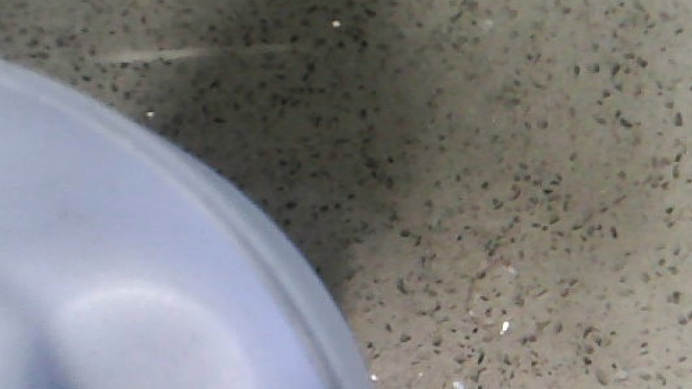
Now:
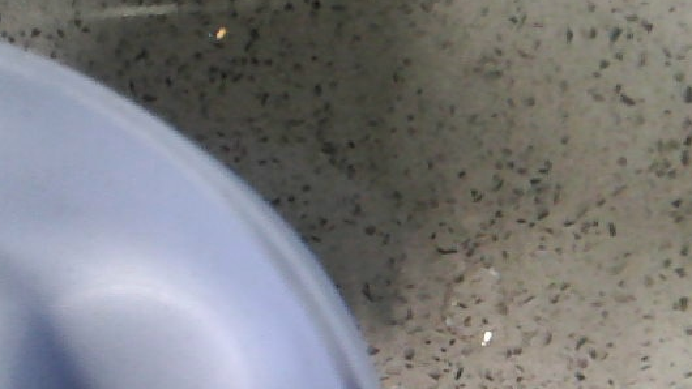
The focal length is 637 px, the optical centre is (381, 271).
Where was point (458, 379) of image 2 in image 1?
[480, 363]
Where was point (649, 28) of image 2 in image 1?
[644, 64]
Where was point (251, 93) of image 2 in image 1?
[306, 116]
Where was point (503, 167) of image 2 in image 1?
[520, 179]
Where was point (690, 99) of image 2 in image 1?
[679, 123]
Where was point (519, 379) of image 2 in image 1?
[533, 363]
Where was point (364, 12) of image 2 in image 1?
[403, 50]
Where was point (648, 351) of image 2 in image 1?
[646, 339]
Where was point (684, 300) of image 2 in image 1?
[677, 294]
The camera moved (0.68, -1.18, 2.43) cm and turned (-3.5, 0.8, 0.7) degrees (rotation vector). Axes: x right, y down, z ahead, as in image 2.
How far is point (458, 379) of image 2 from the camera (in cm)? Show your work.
Match in image 1: (480, 363)
Lens distortion: small
Corrected for the turn = (480, 363) rotated by (3.5, -0.8, -0.7) degrees = (471, 322)
Parallax in y = 322 - 379 = -57 px
Pixels from centre = 322 - 271 = 51 px
Depth = (focal length * move down - pixels from centre * move ahead) / parallax = (637 * (-1.18) - 51 * 2.43) / (-57) = (-751.66 - 123.93) / (-57) = -875.59 / (-57) = 15.4 cm
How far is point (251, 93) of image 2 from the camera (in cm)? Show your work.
Match in image 1: (306, 116)
Lens distortion: small
Corrected for the turn = (306, 116) rotated by (3.5, -0.8, -0.7) degrees = (293, 75)
Parallax in x = 293 - 251 = 42 px
Pixels from centre = 293 - 381 = -88 px
Depth = (focal length * move right - pixels from centre * move ahead) / parallax = (637 * 0.68 - (-88) * 2.43) / 42 = (433.16 - (-213.84)) / 42 = 647 / 42 = 15.4 cm
